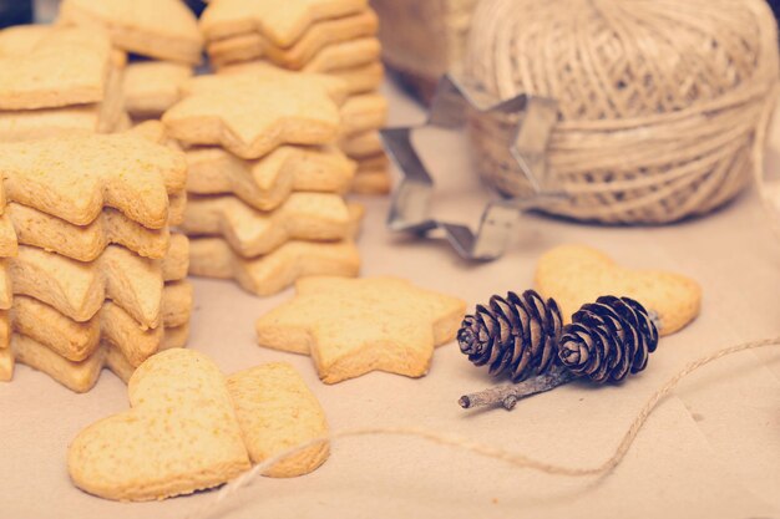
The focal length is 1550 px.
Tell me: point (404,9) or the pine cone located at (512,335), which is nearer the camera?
the pine cone located at (512,335)

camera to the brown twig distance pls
16.0 in

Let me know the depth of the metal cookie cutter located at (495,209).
18.8 in

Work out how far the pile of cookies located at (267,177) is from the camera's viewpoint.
17.7 in

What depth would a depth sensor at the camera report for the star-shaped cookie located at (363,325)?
16.7 in

